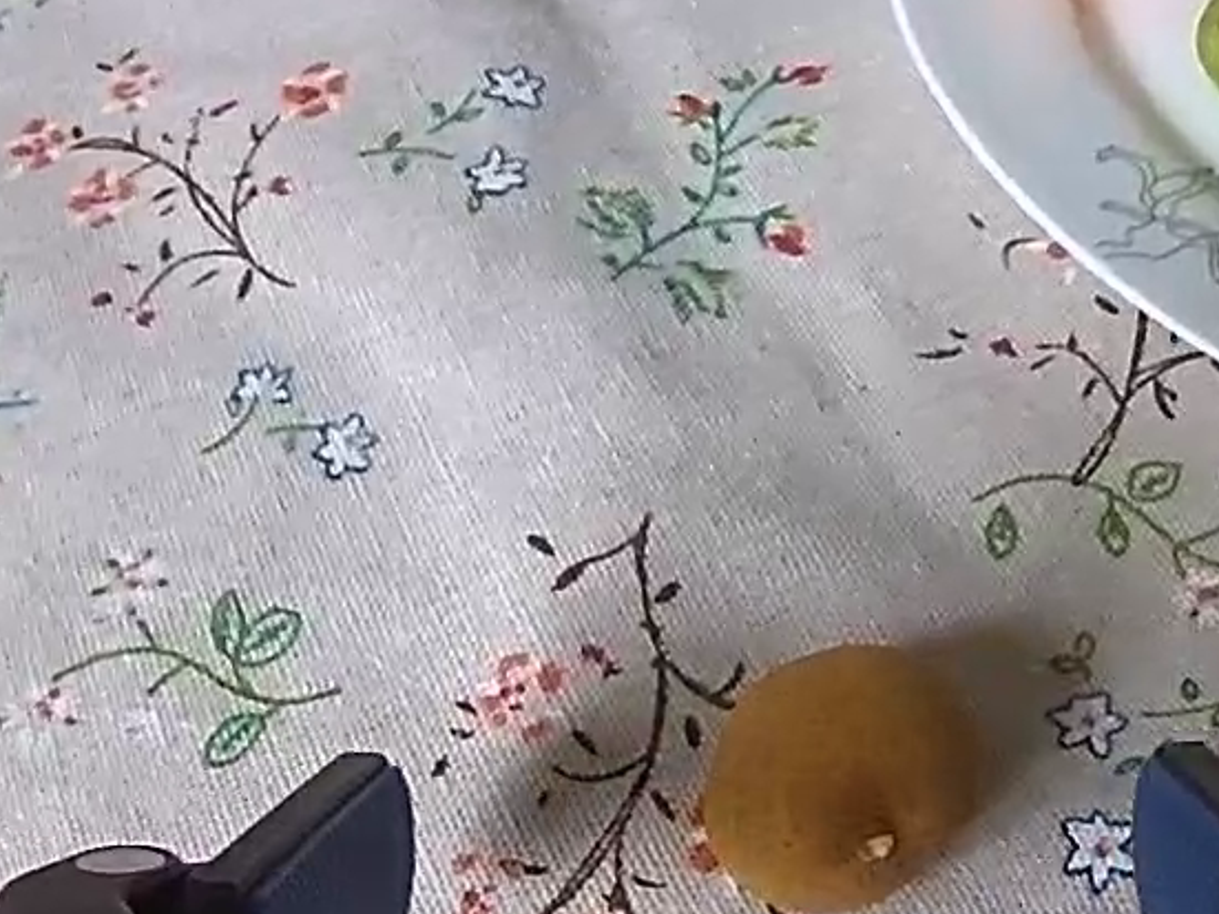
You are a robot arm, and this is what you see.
**Question:** how wide the brown fruit at pixel x=846, y=766 is?
**Answer:** approx. 28 mm

**Question:** i need the depth for the white plate at pixel x=1056, y=56
**Answer:** approx. 241 mm

**Question:** Where along the depth axis is the brown fruit at pixel x=846, y=766, counting from the camera?
**Answer:** approx. 159 mm

